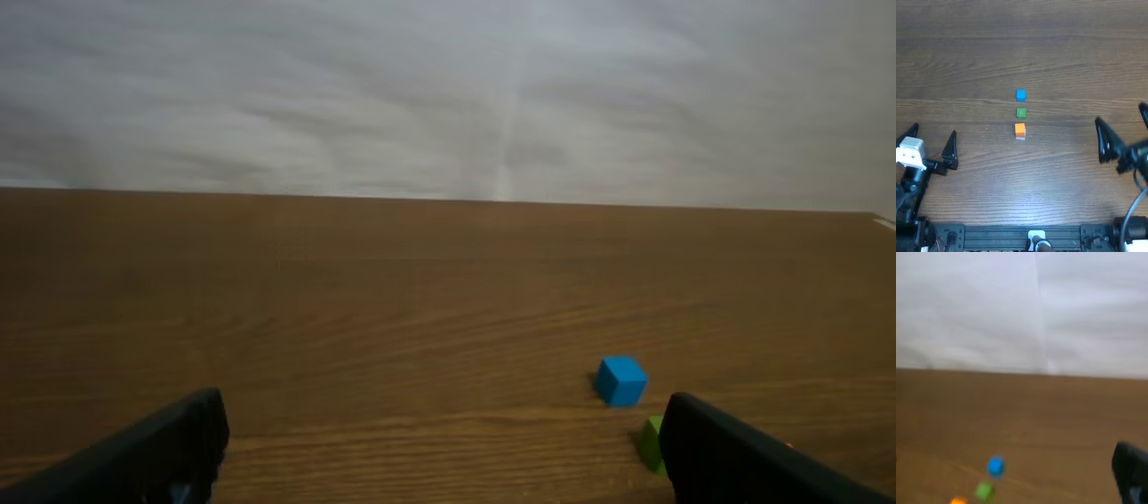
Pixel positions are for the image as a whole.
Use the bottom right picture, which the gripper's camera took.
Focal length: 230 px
How much do I need to move up or down, in my own frame, to center the gripper on the blue cube seen at <994, 467>?
down 33.0 cm
Where does the blue cube seen at <994, 467> sit, left or right, with respect to the gripper?
left
Can you tell how far the blue cube seen at <994, 467> is from the camera?
50.0 cm
